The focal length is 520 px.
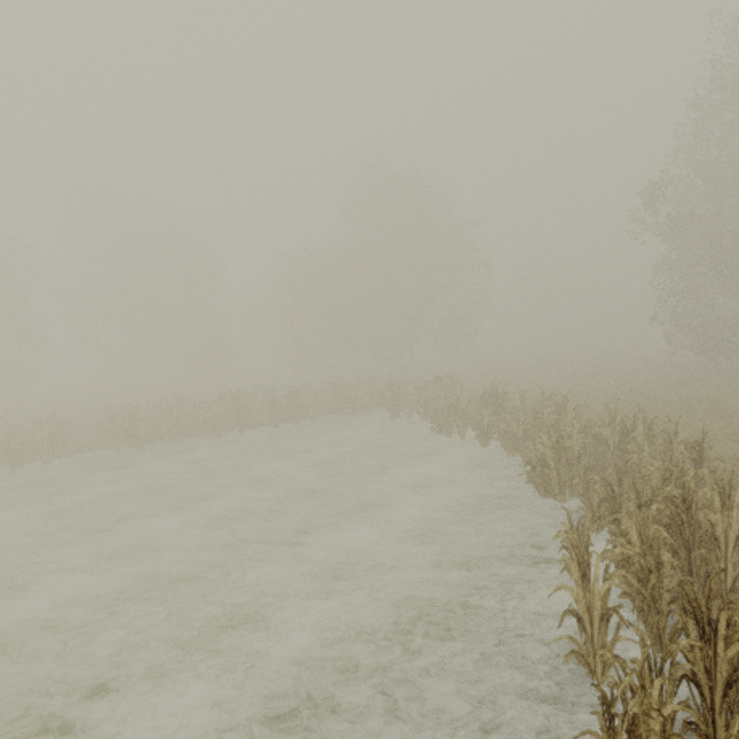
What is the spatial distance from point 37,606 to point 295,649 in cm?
564

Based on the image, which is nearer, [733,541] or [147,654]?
[733,541]

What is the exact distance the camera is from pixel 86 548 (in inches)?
505

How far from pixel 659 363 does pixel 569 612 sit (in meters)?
34.4

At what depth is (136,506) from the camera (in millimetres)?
15586

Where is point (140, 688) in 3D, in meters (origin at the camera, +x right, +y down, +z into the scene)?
(-3.11, 4.42, 7.32)

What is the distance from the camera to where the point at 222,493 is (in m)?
16.1

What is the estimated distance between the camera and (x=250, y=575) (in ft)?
34.5

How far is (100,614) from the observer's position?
961cm

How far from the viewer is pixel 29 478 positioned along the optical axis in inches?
761

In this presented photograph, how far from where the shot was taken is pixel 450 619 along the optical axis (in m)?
7.76

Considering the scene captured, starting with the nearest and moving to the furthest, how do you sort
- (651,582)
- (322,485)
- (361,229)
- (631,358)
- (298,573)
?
(651,582) < (298,573) < (322,485) < (631,358) < (361,229)

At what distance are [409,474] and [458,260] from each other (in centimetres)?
3433

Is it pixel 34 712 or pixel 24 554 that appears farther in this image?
pixel 24 554

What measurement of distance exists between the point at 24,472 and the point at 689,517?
21803 millimetres

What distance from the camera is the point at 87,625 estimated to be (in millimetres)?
9252

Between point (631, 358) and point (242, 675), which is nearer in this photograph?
point (242, 675)

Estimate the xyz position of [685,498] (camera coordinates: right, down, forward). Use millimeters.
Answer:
(4516, 1846, 6847)

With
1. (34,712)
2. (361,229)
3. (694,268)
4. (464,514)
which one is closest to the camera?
(34,712)

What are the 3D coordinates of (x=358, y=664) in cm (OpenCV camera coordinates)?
(-13, 412, 708)

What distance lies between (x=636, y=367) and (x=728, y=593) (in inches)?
1196
